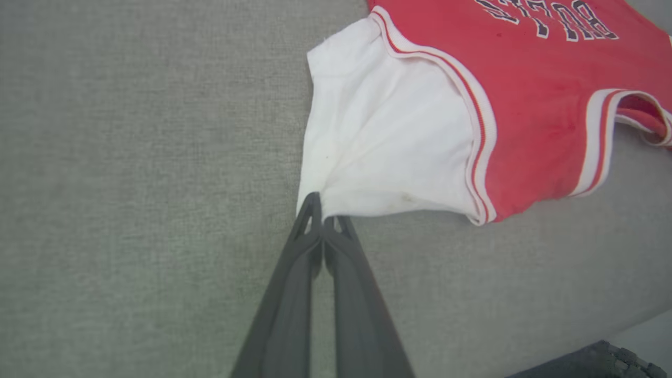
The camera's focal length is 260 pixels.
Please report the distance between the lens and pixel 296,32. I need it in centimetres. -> 16.9 cm
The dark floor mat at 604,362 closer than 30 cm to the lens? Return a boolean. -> True
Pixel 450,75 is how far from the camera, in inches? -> 6.1 in
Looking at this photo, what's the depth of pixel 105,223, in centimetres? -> 12.0 cm
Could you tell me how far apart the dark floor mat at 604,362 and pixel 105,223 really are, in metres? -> 0.292 m
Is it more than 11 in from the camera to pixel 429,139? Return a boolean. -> False
